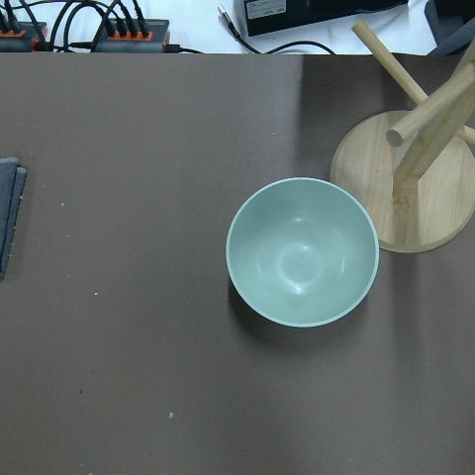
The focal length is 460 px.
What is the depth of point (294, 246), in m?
0.46
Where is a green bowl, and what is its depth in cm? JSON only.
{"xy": [304, 251], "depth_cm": 45.6}
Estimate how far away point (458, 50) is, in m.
0.57
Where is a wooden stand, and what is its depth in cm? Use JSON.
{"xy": [416, 185], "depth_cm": 46.4}
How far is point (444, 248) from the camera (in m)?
0.46
